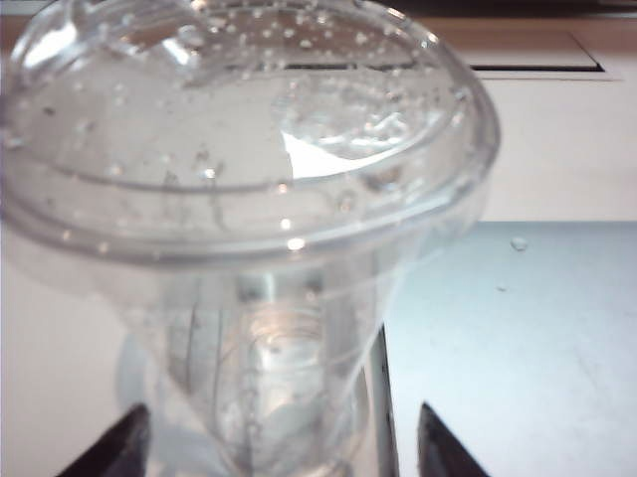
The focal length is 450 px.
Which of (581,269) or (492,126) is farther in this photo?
(492,126)

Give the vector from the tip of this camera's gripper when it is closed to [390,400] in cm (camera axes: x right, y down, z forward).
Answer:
(3.4, 2.4, 7.8)

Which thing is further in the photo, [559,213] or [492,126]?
[492,126]

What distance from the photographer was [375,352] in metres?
0.196

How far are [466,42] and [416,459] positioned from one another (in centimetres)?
42.8

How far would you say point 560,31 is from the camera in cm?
48.4

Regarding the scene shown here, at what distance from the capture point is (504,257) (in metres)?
0.223

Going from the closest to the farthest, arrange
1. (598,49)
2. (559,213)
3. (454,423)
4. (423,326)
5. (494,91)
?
1. (454,423)
2. (423,326)
3. (559,213)
4. (494,91)
5. (598,49)

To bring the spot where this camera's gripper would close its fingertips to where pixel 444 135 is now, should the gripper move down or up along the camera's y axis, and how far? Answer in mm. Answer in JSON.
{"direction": "up", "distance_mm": 116}

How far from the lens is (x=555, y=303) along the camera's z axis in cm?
20.3

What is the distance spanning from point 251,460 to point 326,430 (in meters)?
0.031

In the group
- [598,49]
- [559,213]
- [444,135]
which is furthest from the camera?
[598,49]

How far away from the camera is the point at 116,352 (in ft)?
0.685

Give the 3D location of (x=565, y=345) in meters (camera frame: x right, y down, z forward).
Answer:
(0.099, 0.044, 0.188)

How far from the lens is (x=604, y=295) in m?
0.206

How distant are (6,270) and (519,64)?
1.429 feet

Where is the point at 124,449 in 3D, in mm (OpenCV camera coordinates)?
(-37, 39, 84)

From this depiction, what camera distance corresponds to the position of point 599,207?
278mm

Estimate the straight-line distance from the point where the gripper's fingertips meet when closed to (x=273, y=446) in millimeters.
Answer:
93

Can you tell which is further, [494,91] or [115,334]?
[494,91]

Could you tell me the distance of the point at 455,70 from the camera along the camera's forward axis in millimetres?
417

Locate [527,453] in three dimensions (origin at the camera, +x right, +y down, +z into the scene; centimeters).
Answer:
(7.0, 7.5, 15.8)

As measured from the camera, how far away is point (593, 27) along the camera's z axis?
0.491 m

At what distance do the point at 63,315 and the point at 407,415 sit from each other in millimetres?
172

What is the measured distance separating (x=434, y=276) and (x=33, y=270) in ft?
0.693

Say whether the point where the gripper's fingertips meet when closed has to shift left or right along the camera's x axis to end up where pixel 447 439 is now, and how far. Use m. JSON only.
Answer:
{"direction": "right", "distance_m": 0.032}

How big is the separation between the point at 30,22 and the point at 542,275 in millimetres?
584
